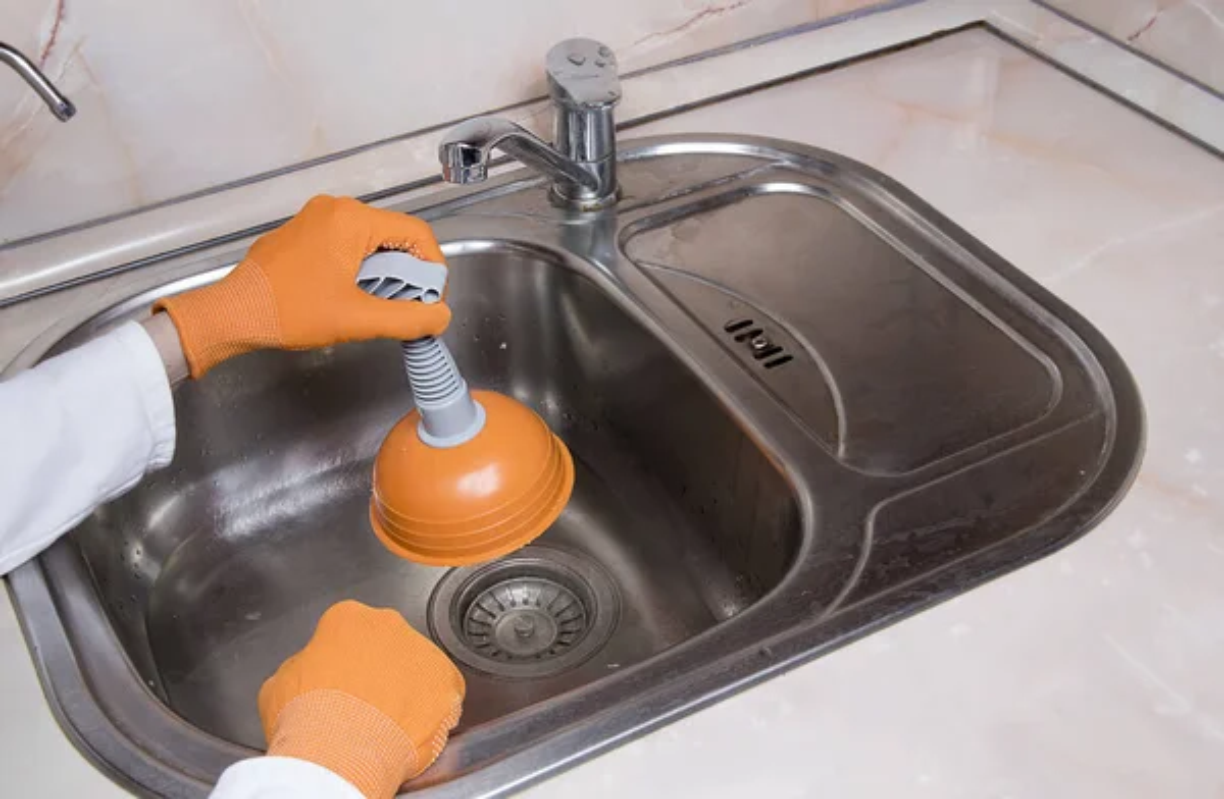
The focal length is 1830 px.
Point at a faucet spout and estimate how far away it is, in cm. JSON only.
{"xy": [570, 127], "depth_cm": 117.5}
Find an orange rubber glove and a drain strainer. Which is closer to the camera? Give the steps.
Orange rubber glove: pixel (307, 288), depth ≈ 100.9 cm
Drain strainer: pixel (525, 612), depth ≈ 117.9 cm
Comparison: 100.9 < 117.9
Closer: orange rubber glove
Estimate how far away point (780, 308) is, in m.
1.160
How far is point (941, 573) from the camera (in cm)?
94.2
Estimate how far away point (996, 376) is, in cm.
108.4
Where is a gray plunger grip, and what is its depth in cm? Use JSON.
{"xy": [425, 353], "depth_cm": 102.6}
